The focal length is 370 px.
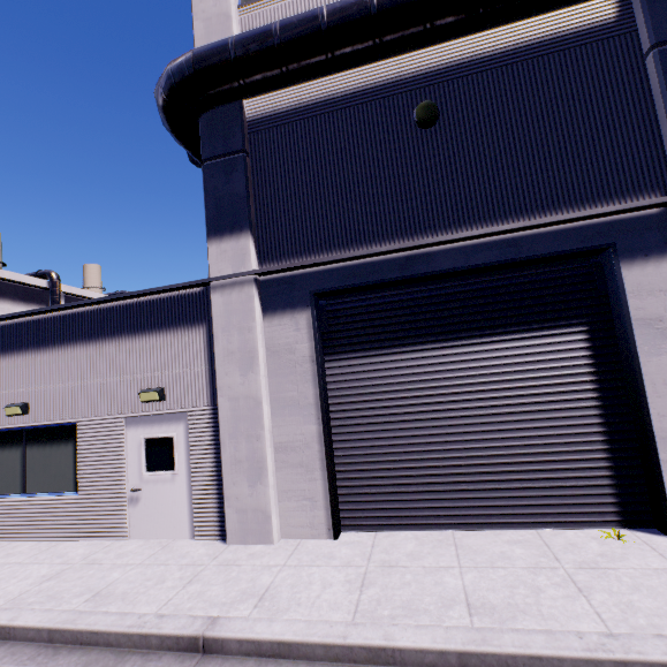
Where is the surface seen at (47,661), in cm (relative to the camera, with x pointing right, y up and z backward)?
(-337, -388, -431)

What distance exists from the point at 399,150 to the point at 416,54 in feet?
6.17

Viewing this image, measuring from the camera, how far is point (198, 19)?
791cm

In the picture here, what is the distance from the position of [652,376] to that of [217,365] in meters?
7.20

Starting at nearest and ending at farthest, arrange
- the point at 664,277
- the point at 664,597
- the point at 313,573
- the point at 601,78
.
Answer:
the point at 664,597 < the point at 313,573 < the point at 664,277 < the point at 601,78

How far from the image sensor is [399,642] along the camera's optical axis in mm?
3768

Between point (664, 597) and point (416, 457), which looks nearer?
point (664, 597)

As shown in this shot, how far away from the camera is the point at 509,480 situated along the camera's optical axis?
617 cm

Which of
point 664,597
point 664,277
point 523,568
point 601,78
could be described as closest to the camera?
point 664,597

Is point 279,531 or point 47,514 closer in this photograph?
point 279,531

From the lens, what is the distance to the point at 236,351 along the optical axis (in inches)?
274

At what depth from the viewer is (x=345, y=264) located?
6.87m

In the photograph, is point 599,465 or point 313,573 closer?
point 313,573

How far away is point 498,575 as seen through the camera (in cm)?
483

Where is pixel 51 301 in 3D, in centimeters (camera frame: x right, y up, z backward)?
(-2829, 323, -3672)

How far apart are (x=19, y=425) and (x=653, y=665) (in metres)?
11.1

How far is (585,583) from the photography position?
4.48 meters

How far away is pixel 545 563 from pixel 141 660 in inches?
203

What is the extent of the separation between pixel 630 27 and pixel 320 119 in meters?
5.37

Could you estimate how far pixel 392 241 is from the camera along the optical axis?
6.72 m

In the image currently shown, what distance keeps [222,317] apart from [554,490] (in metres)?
6.49

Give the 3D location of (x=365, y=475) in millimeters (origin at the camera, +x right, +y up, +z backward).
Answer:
(584, -2578, -6696)

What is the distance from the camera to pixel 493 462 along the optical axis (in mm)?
6254
